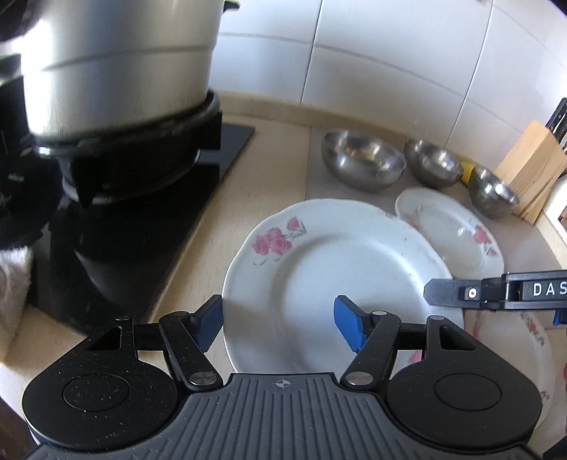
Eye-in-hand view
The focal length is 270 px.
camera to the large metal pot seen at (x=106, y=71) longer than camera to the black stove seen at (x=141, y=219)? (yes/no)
no

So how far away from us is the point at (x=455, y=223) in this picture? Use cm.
31.5

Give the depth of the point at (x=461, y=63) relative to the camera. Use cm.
33.6

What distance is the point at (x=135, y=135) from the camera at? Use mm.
191

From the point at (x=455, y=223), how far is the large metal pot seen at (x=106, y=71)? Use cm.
43.4

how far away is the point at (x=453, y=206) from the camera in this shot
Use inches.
13.0

